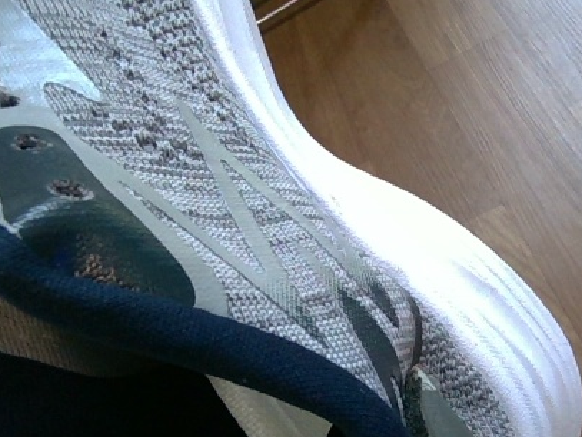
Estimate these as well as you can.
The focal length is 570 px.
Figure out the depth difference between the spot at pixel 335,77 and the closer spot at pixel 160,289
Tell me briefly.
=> Roughly 0.688 m.
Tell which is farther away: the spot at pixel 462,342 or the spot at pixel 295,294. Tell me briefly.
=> That's the spot at pixel 462,342.
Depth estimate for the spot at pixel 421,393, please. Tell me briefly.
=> 0.082 m or so.
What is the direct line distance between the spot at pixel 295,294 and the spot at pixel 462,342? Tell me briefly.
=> It's about 0.045 m.
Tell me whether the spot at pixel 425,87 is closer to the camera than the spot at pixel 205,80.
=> no
